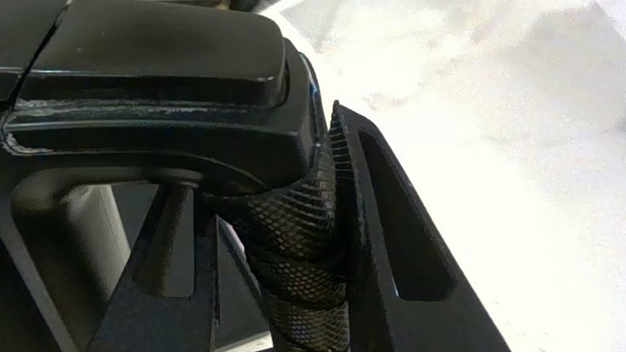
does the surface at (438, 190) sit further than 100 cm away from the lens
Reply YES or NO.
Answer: NO
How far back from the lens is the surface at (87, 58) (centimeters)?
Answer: 7.8 cm
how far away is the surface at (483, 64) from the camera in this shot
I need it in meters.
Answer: 0.449 m
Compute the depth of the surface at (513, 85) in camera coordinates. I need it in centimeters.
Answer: 43.3 cm
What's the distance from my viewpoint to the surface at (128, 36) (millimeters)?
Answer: 85 mm
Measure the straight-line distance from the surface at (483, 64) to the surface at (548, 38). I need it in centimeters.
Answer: 5.5 cm
